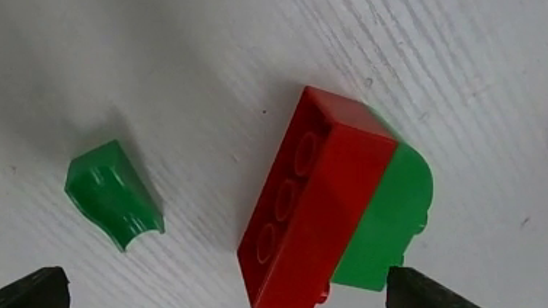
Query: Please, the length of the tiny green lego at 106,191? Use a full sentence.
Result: The longest side of the tiny green lego at 106,191 is approximately 2.9 cm.
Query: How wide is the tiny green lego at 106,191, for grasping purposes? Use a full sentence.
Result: Width-wise, the tiny green lego at 106,191 comes in at 1.9 cm.
